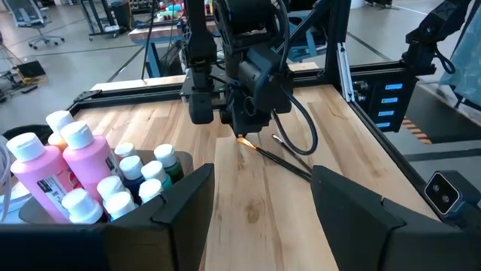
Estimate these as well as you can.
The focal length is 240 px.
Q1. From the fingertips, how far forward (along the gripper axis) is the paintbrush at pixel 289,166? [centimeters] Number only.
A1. 28.7

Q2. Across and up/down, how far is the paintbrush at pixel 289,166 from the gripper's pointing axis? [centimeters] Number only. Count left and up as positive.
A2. [-7.2, -13.8]

